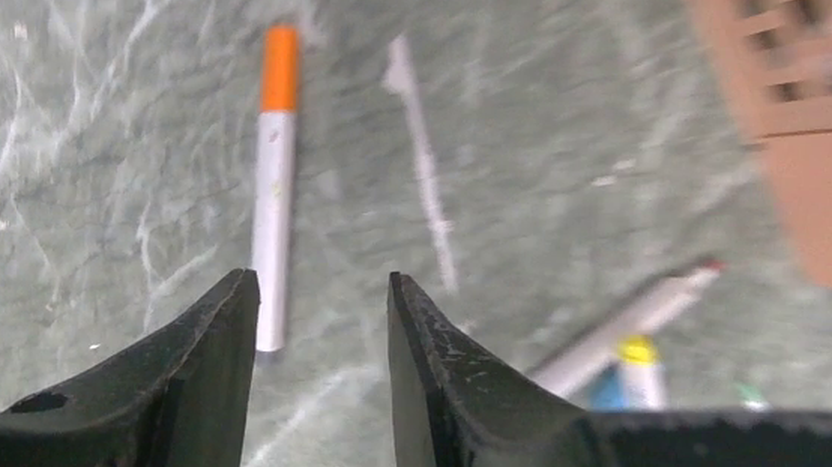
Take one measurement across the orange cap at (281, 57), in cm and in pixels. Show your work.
Real size ≈ 3.0 cm
Edge pixels: (278, 109), (283, 25)
Size in pixels = √((283 - 278)² + (109 - 25)²) = 84 px
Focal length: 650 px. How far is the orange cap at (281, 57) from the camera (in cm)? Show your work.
Distance from the camera = focal length × real size / size in pixels = 650 × 3.0 / 84 = 23.2 cm
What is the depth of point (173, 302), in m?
0.241
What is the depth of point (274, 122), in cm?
23.2
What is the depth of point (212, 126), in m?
0.239
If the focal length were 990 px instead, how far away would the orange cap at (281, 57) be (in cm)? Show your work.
Distance from the camera = focal length × real size / size in pixels = 990 × 3.0 / 84 = 35.4 cm
